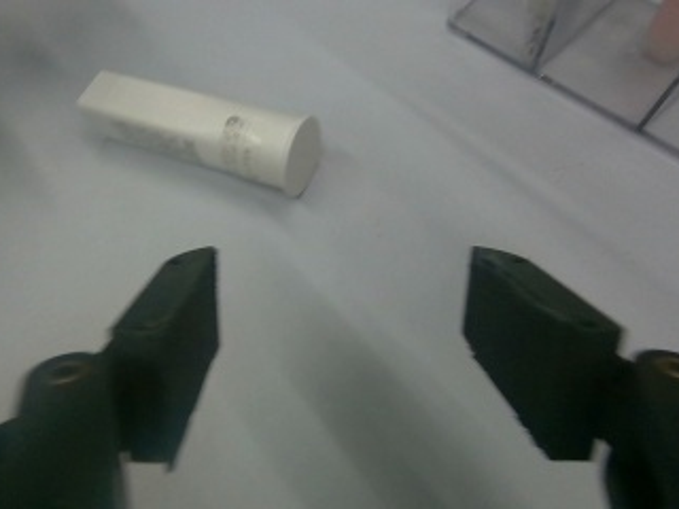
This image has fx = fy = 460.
Prompt: depth check: the spot at pixel (334, 71) vs the spot at pixel (395, 204), which is farther
a) the spot at pixel (334, 71) b) the spot at pixel (395, 204)
Response: a

Prompt: depth check: the spot at pixel (571, 304) vs the spot at pixel (520, 145), which is farther
a) the spot at pixel (520, 145) b) the spot at pixel (571, 304)
Response: a

Prompt: depth check: the spot at pixel (673, 380) vs the spot at pixel (368, 484), which is farther
a) the spot at pixel (368, 484) b) the spot at pixel (673, 380)
Response: a

